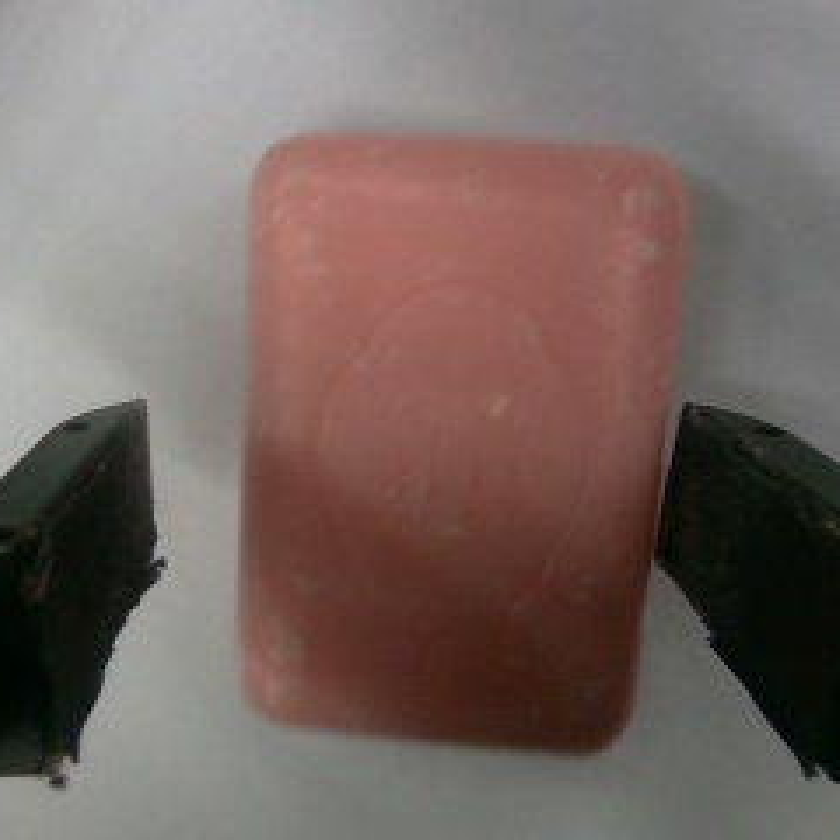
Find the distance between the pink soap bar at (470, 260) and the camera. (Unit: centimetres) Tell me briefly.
Around 8.8 cm.
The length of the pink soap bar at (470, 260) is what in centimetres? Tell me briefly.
Probably 7.4 cm.
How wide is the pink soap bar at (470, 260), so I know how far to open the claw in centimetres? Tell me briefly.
5.1 cm
